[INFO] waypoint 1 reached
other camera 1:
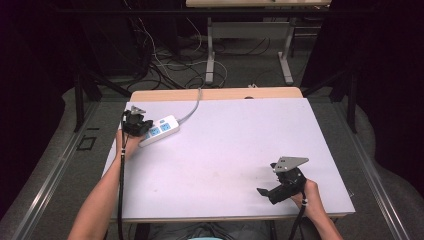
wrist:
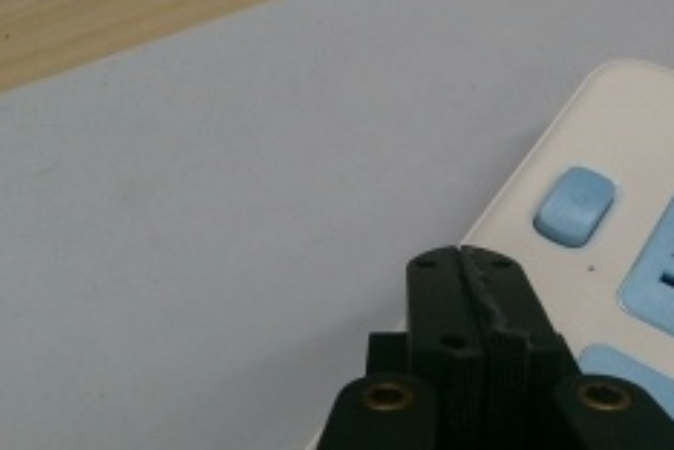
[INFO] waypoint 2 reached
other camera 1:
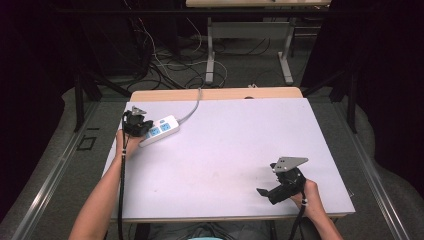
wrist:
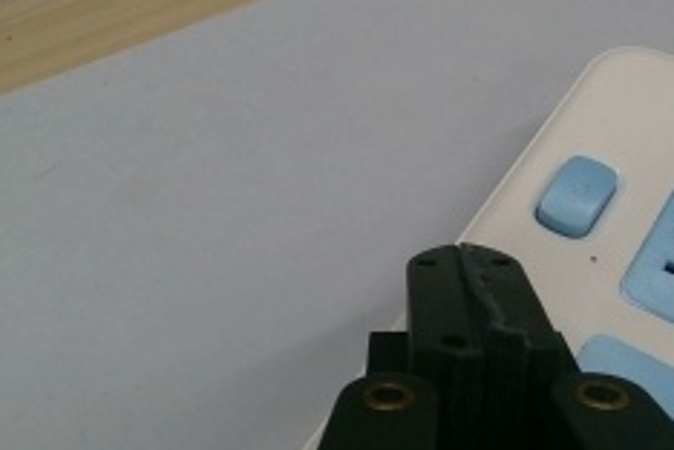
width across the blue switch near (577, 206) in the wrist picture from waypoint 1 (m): 0.011
